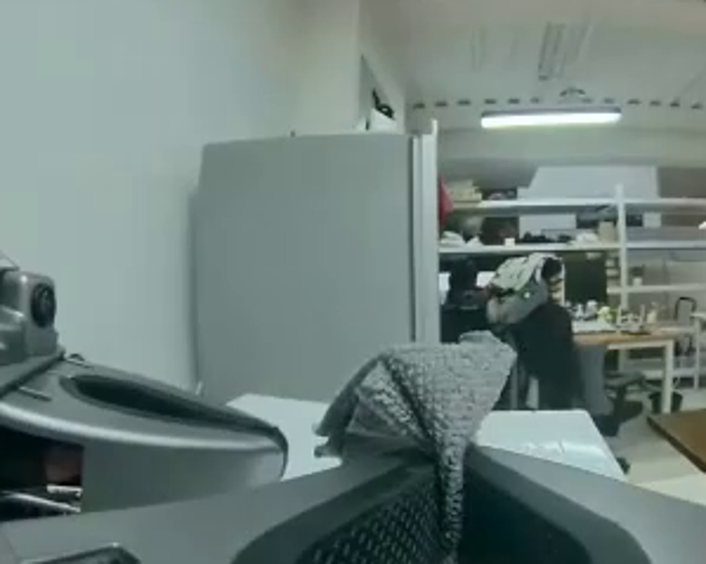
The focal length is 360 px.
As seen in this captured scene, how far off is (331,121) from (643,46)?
2.91 m

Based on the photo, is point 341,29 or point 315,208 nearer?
point 315,208

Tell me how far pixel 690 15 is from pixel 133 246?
350.4cm

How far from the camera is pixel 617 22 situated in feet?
5.58

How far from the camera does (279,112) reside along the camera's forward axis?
1522 millimetres

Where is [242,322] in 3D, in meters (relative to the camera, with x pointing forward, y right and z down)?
(0.963, -0.293, 0.105)

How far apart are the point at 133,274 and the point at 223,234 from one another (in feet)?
0.85

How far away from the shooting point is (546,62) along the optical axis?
271.1 centimetres

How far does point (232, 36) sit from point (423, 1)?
5.945 feet

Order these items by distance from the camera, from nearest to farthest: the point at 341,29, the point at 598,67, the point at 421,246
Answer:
the point at 421,246, the point at 341,29, the point at 598,67

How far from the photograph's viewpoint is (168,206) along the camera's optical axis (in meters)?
1.02

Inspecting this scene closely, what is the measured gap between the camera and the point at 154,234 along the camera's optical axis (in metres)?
0.98

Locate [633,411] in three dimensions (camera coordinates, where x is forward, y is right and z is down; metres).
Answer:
(1.564, 1.539, 0.781)

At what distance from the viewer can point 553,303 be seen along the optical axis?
5.288ft

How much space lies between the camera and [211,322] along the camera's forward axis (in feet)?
3.23

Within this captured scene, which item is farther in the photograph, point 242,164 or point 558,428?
point 242,164

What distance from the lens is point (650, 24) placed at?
160.8 centimetres

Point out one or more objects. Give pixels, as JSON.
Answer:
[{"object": "cloth", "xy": [416, 414]}]
